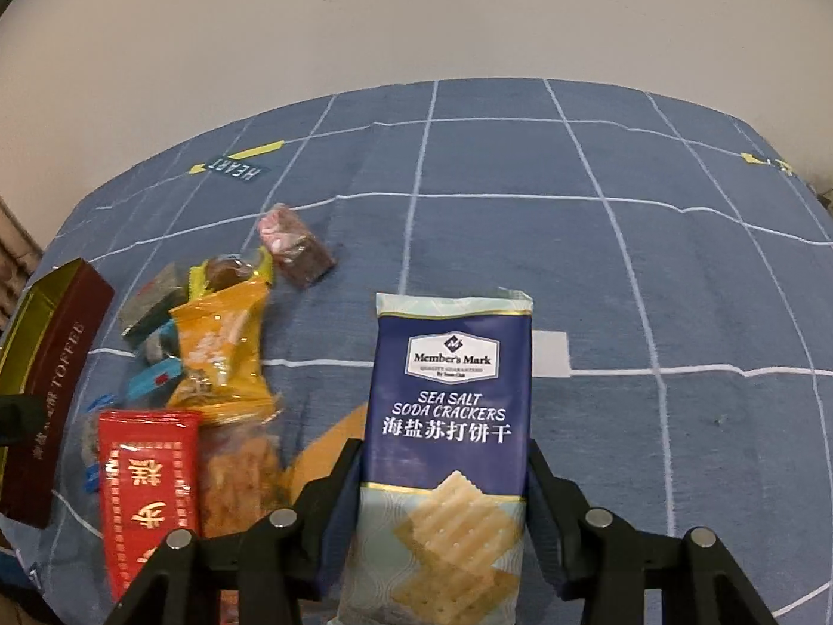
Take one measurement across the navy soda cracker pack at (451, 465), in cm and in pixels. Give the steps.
True size: about 4.8 cm
Edge pixels: (363, 460), (525, 470)
Size in the image = sqrt((525 - 363)^2 + (470 - 460)^2) = 162 px
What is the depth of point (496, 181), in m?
0.229
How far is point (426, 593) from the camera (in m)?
0.087
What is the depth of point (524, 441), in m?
0.104
